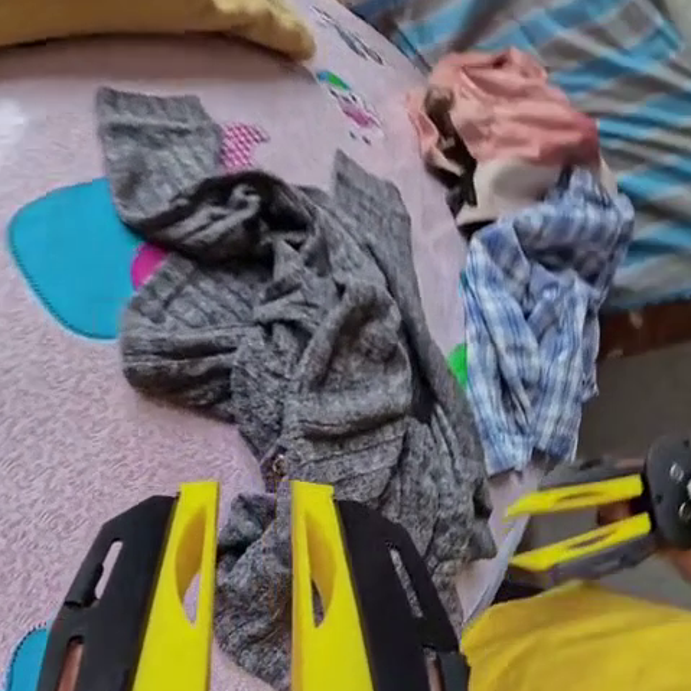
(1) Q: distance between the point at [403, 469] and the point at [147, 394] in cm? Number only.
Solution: 19.6
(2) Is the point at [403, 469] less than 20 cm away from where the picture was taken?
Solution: No
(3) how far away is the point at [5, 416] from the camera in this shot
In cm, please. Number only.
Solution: 17.4
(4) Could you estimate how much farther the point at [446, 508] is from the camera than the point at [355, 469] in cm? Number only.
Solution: 5.0
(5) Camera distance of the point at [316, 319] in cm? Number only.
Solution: 29.3
